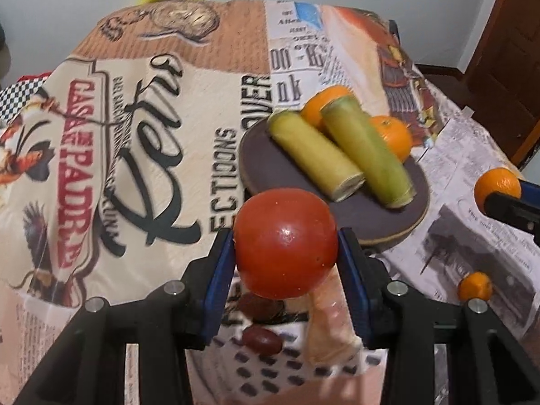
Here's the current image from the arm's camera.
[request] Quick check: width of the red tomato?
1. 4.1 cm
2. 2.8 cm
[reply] 1. 4.1 cm
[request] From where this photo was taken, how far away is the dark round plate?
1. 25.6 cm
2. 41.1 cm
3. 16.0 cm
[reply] 1. 25.6 cm
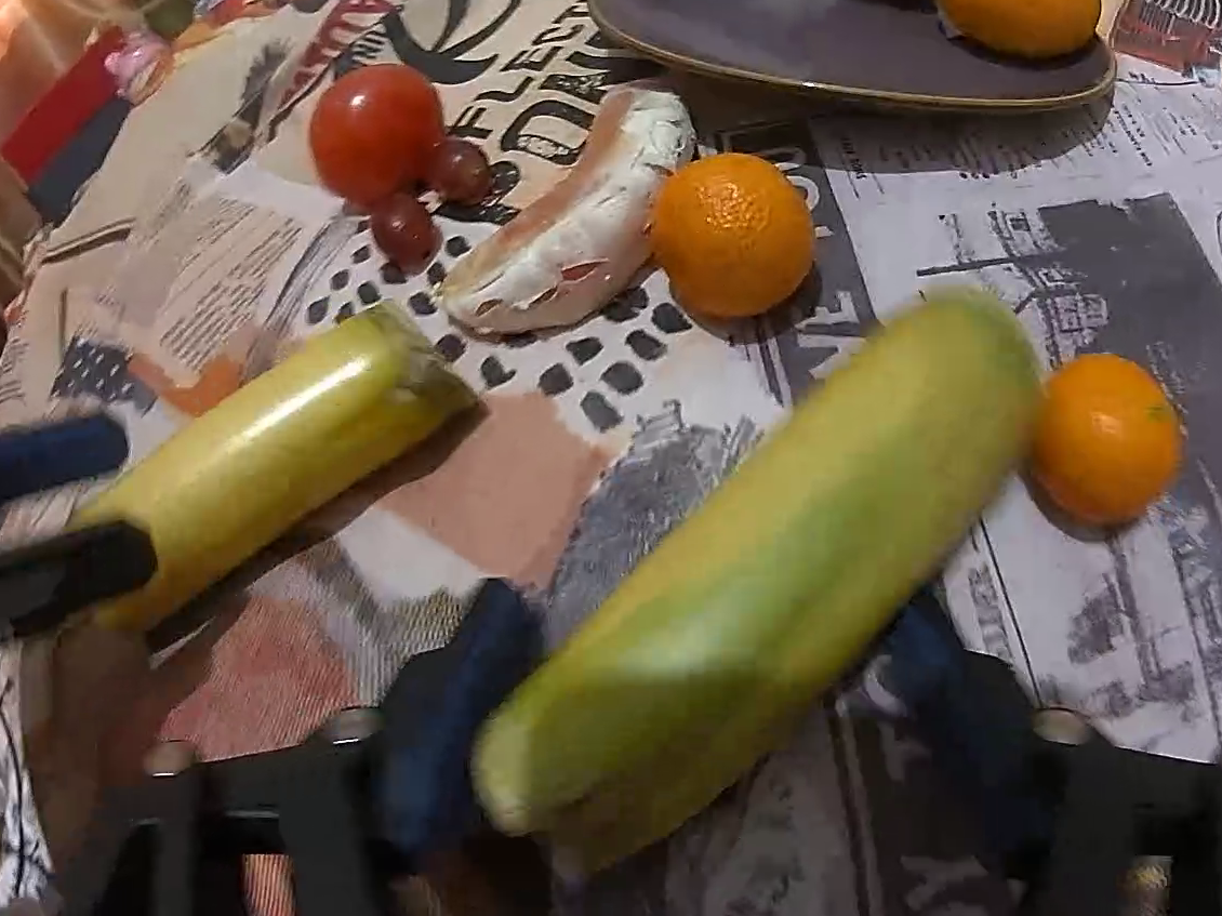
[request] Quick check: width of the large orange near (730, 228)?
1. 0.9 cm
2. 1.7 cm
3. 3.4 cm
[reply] 3. 3.4 cm
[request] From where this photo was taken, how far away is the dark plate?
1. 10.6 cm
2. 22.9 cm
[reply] 2. 22.9 cm
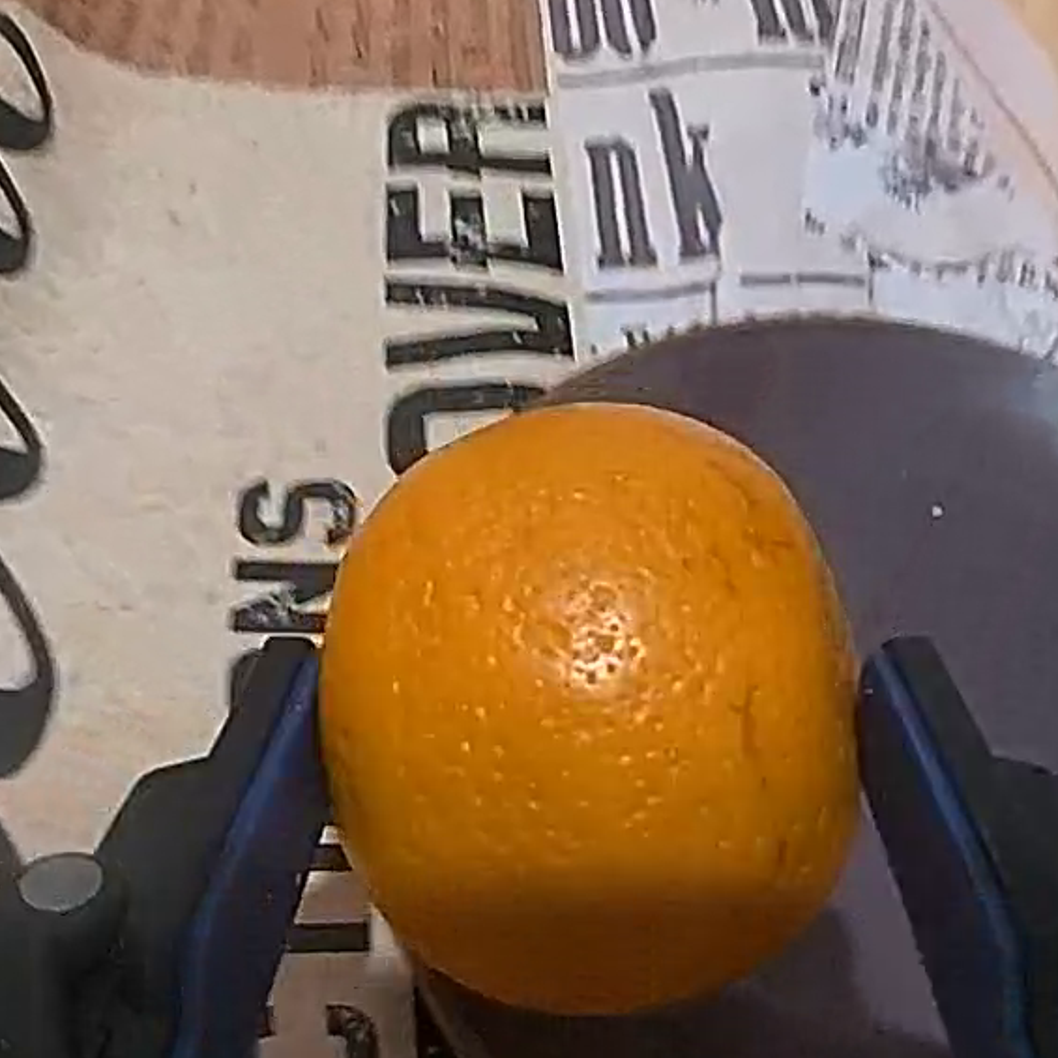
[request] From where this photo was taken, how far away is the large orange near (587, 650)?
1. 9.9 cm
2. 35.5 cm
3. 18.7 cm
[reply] 1. 9.9 cm
